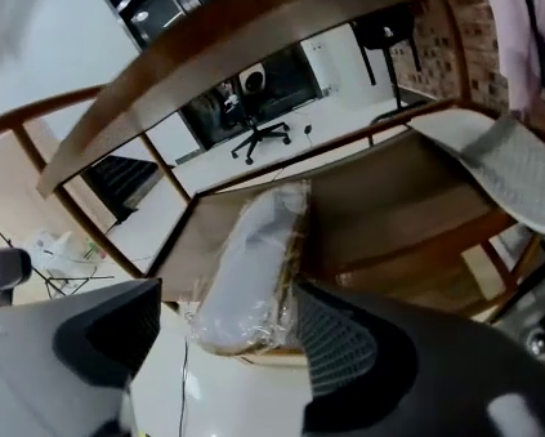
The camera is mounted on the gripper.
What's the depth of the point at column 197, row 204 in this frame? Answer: roughly 45.2 centimeters
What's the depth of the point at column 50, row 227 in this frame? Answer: roughly 136.9 centimeters
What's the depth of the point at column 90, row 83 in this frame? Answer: roughly 184.2 centimeters
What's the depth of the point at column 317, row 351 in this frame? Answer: roughly 8.2 centimeters
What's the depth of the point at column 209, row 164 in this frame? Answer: roughly 229.3 centimeters
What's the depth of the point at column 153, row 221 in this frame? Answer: roughly 180.2 centimeters
